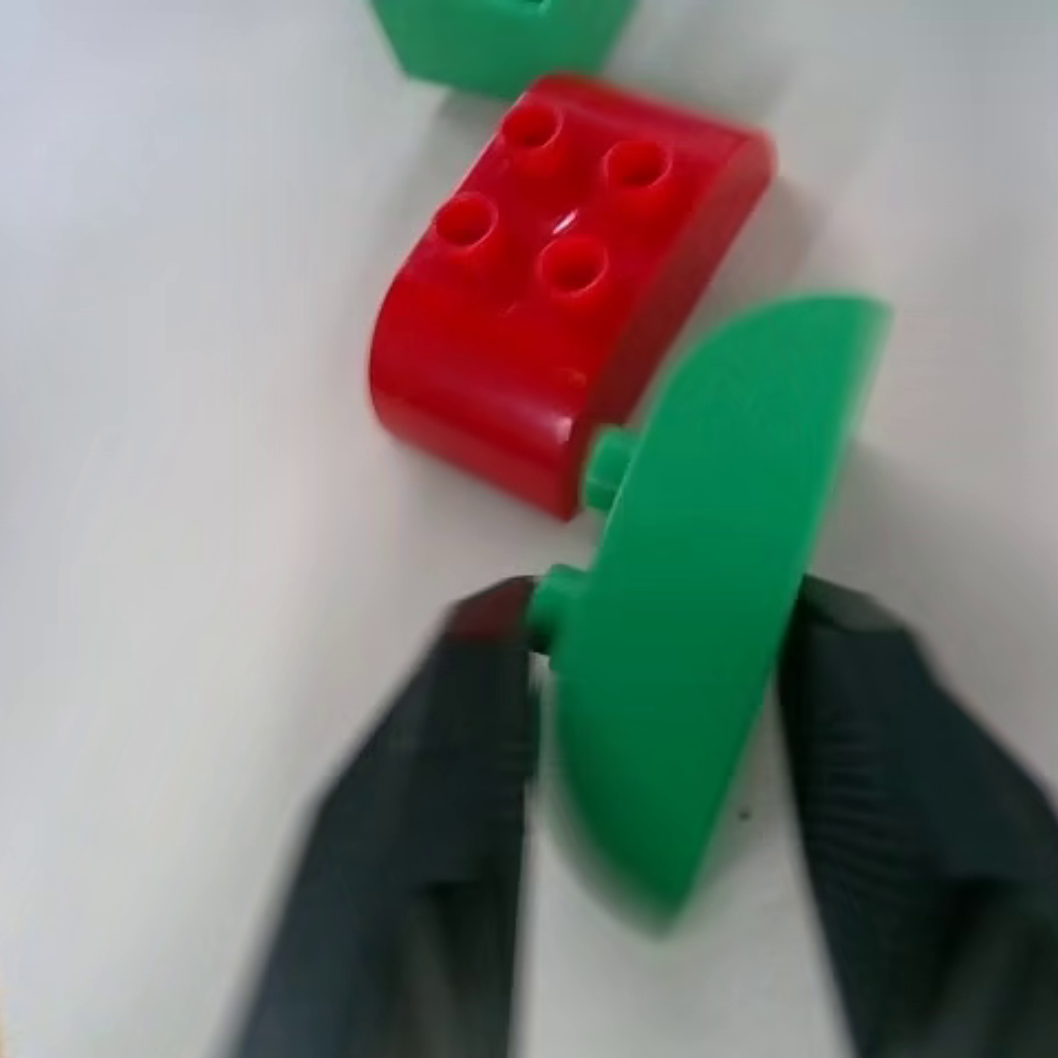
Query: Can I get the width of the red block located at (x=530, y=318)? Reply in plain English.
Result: Just about 34 millimetres.
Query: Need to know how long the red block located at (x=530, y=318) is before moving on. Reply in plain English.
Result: 54 millimetres end to end.
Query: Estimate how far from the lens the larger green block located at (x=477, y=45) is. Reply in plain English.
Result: Around 129 millimetres.
